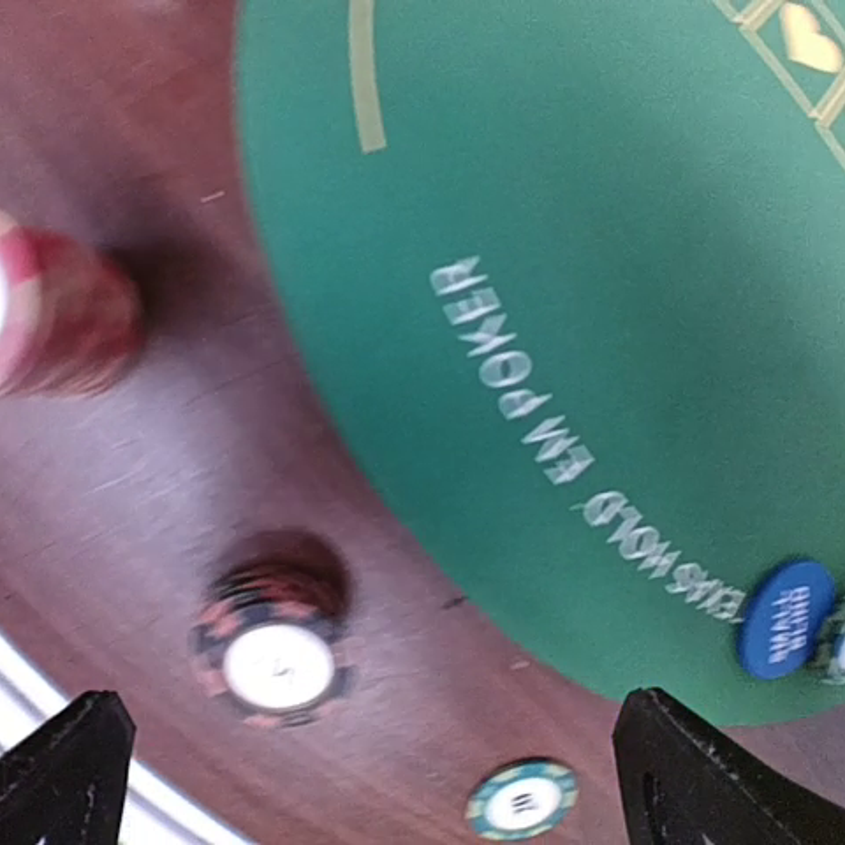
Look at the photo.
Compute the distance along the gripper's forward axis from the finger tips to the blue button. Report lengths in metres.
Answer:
0.070
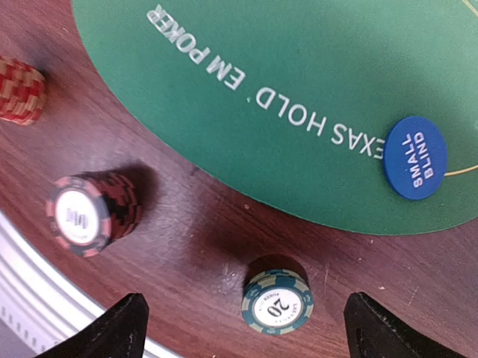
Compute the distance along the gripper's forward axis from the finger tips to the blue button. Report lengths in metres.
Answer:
0.055
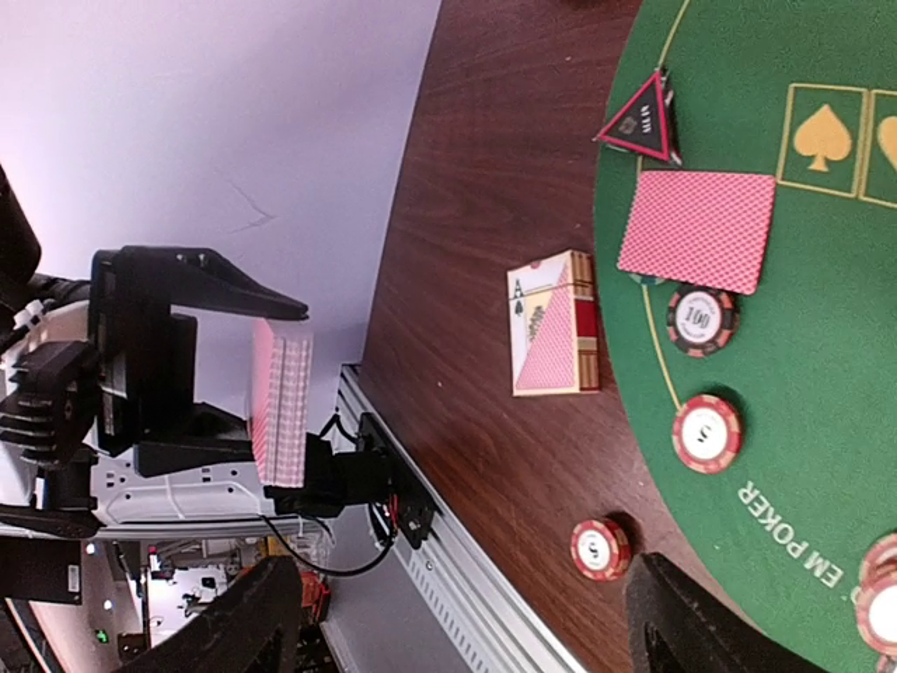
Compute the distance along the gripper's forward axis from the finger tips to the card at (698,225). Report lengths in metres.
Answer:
0.168
